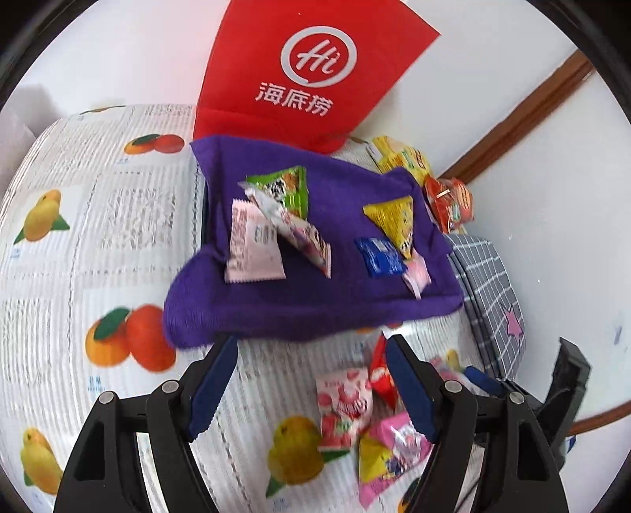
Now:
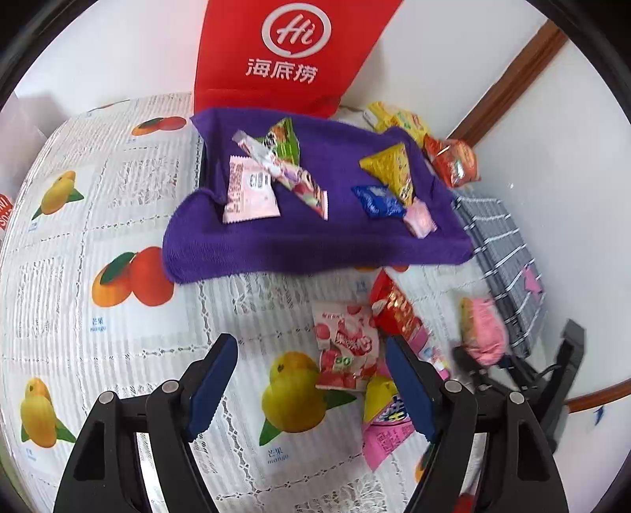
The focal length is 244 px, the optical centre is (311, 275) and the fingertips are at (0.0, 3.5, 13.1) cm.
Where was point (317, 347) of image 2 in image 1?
[318, 412]
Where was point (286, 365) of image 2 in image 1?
[289, 427]
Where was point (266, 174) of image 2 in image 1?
[273, 229]
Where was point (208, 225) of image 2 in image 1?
[211, 291]
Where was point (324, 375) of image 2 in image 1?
[325, 438]
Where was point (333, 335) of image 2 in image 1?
[334, 403]
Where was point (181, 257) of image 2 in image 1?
[183, 325]
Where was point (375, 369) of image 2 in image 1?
[369, 428]
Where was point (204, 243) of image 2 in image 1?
[207, 313]
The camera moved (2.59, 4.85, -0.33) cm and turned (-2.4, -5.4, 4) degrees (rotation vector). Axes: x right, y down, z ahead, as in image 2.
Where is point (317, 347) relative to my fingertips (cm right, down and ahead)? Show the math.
Same point in image 1: (318, 412)
Lens distortion: too large to triangulate
Estimated depth ≈ 19.5 cm
Right of the camera ≈ 0.5 cm
Down from the camera ≈ 6.0 cm
From the fingertips = (right, down, depth) − fingertips = (0.5, 6.0, 19.5) − (0.0, 3.5, 13.1) = (0.5, 2.5, 6.4) cm
Would closing now pinch that exact spot? no
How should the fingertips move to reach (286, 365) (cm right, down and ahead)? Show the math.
Same point in image 1: (289, 427)
Lens distortion: too large to triangulate
Estimated depth ≈ 18.0 cm
Right of the camera ≈ -1.9 cm
Down from the camera ≈ 7.0 cm
From the fingertips = (right, down, depth) − fingertips = (-1.9, 7.0, 18.0) − (0.0, 3.5, 13.1) = (-1.9, 3.5, 4.9) cm
Would closing now pinch that exact spot? no
